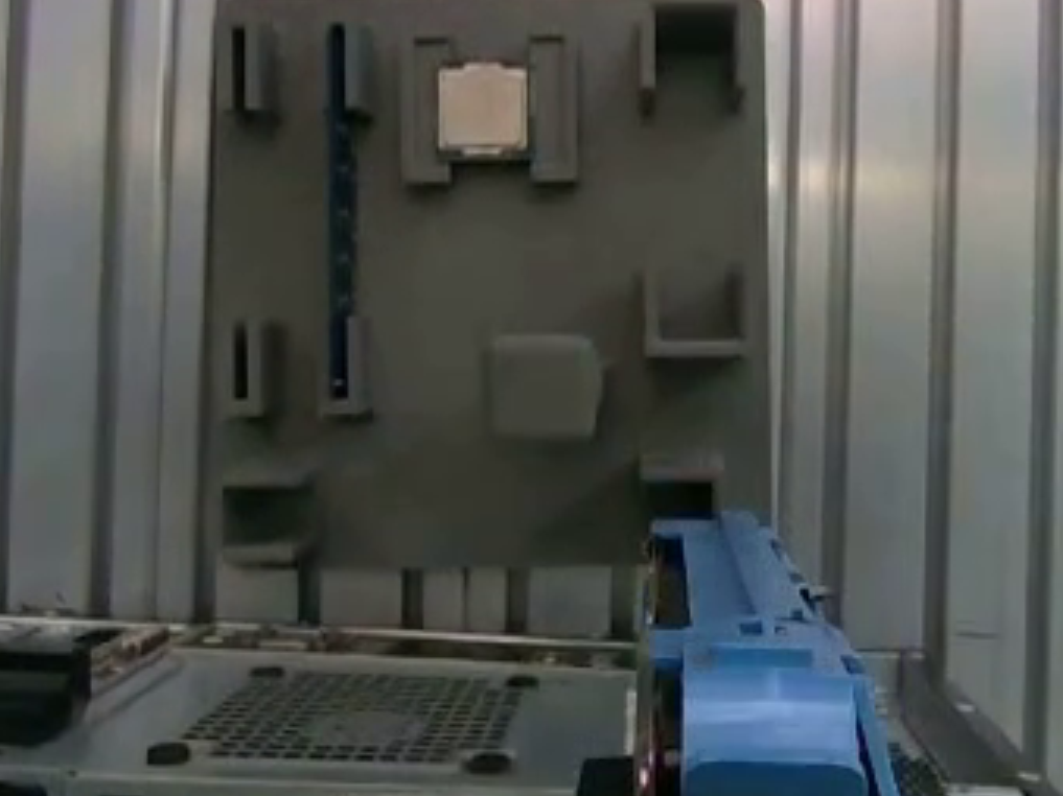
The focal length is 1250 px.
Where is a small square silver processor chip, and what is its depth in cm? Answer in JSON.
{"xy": [481, 95], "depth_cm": 45.9}
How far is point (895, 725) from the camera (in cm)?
43.0
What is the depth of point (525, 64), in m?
0.465
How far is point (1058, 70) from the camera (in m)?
0.486
